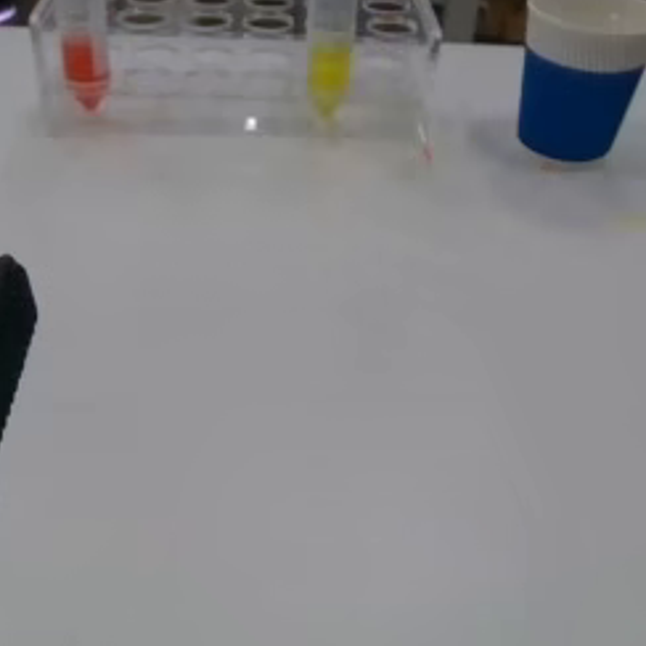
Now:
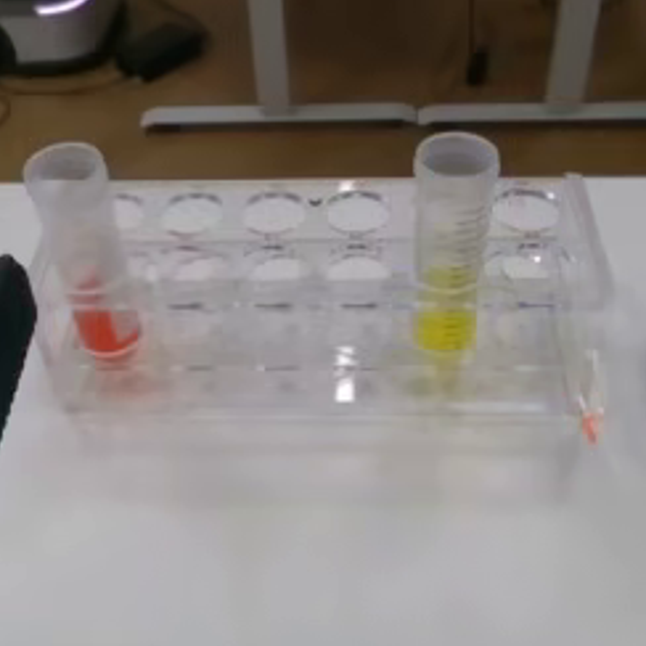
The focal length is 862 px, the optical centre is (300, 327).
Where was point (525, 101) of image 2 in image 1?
hidden
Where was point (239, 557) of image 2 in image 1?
[181, 204]
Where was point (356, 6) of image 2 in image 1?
hidden
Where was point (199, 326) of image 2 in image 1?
[154, 71]
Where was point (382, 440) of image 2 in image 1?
[283, 156]
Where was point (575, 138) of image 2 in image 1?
hidden
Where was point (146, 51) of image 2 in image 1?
hidden
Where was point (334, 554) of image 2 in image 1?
[248, 204]
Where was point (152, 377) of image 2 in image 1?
[116, 111]
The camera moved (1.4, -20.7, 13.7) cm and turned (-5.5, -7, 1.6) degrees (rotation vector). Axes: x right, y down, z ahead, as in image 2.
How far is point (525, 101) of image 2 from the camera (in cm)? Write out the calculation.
Same point in image 1: hidden, so can't triangulate
Estimated depth ≈ 188.5 cm
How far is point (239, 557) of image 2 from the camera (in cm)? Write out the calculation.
Same point in image 1: (181, 204)
Lens distortion: small
Corrected for the turn = (181, 204) rotated by (5.5, 7, -1.6) degrees = (281, 122)
Shift in y = 122 - 557 = -435 px
Pixels from centre = 122 - 327 = -205 px
Depth = (focal length * move down - pixels from centre * move ahead) / shift = (862 * (-20.7) - (-205) * 13.7) / (-435) = (-17843.4 - (-2808.5)) / (-435) = -15034.9 / (-435) = 34.6 cm
